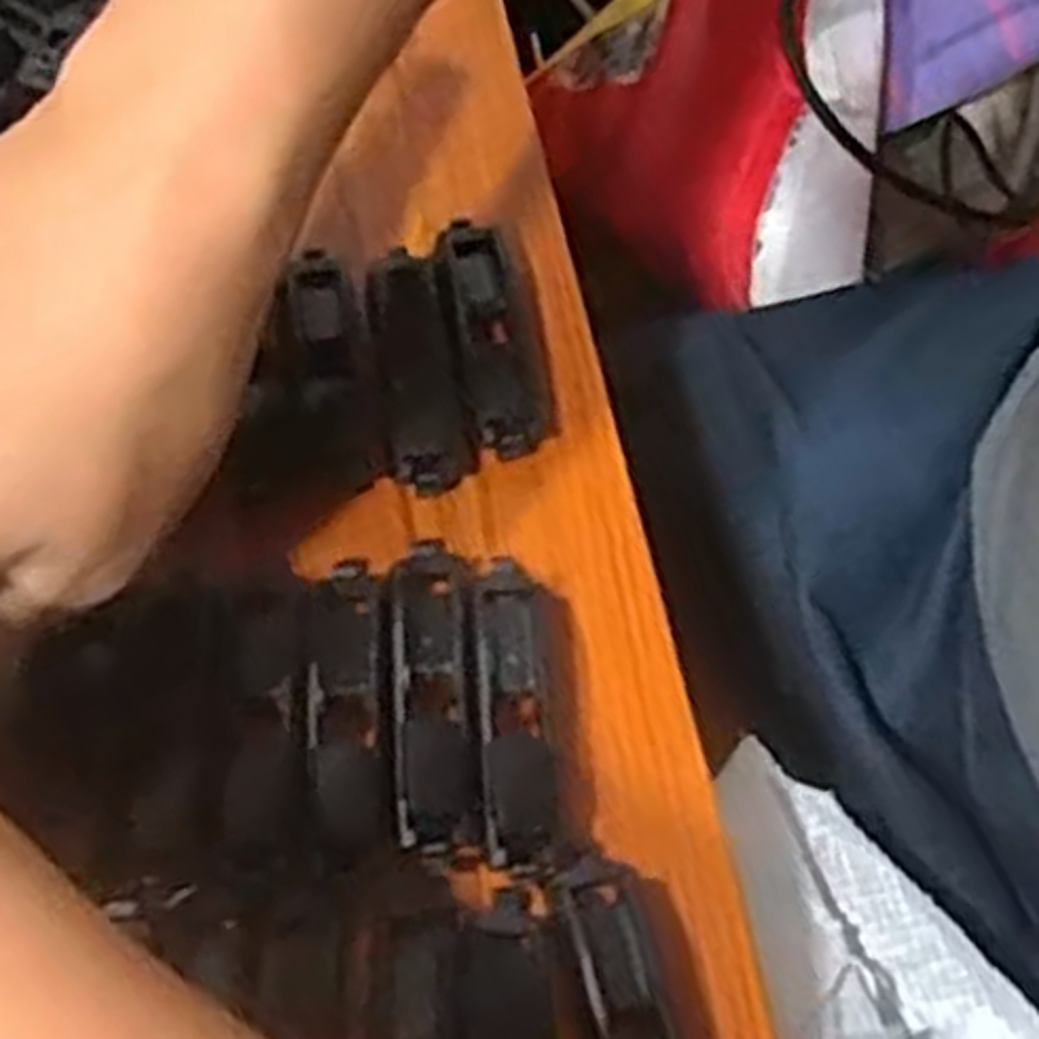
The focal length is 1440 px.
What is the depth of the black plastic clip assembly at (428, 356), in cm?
36.1
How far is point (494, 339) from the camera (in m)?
0.359
